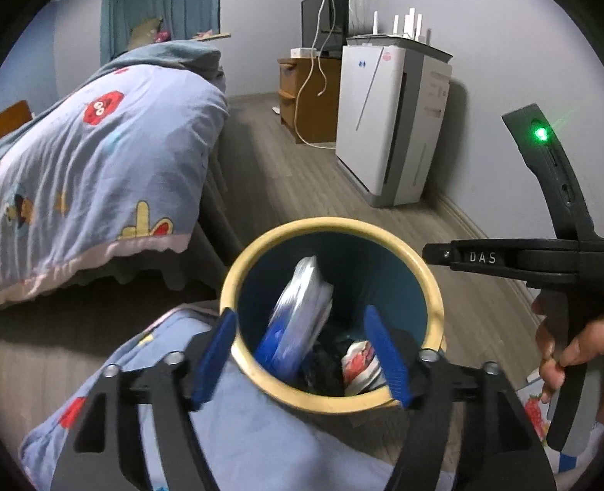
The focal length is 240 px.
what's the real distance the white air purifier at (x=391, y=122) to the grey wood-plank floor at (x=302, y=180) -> 44.3 centimetres
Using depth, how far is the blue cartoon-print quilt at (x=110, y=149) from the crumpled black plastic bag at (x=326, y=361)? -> 47.3 centimetres
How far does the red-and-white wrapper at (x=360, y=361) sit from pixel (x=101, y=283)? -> 75.4 centimetres
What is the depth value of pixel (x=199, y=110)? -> 24.2 centimetres
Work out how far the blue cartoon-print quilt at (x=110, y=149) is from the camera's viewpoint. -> 20.6 centimetres
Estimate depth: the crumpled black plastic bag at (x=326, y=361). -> 39.3 centimetres
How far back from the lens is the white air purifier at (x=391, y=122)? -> 60.8 centimetres
